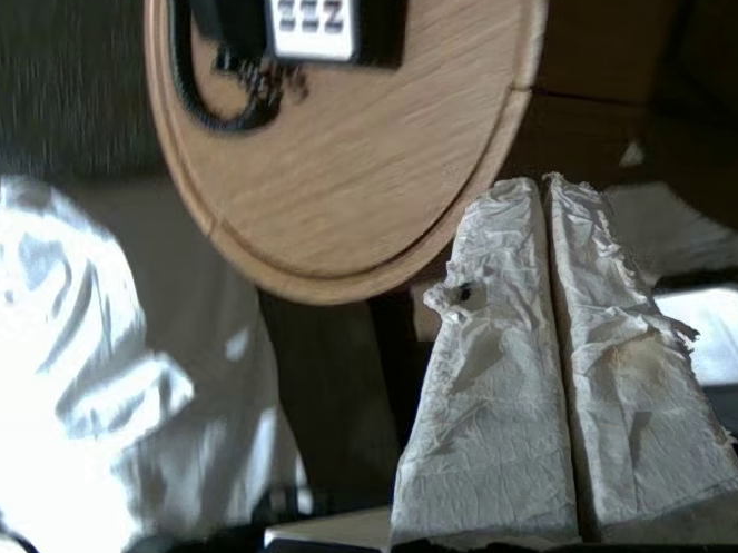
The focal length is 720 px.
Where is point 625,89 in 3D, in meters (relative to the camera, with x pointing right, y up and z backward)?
(0.169, 0.124, -0.452)

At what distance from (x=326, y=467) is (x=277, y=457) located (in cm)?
8.4

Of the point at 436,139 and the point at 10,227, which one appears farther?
the point at 10,227

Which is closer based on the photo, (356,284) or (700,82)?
(356,284)

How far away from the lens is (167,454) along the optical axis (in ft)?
2.965

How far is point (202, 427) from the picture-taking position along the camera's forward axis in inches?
36.71

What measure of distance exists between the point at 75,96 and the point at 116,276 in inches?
8.59

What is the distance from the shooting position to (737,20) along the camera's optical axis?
2.672 feet

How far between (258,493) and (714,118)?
0.762 meters

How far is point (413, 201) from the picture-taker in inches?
17.60

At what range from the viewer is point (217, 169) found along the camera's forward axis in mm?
600

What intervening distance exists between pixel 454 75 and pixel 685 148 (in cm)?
60.9

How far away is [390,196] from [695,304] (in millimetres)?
379

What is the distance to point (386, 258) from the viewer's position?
1.544 ft

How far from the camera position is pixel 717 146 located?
2.818 feet

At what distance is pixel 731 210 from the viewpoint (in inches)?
33.66

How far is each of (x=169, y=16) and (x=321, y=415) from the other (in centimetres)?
61.4

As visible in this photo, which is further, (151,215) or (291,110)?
(151,215)

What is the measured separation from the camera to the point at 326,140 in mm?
499

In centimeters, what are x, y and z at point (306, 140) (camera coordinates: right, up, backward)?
(-4.4, 9.6, -51.5)

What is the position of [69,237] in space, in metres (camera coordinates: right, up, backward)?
(-0.337, 0.045, -0.865)
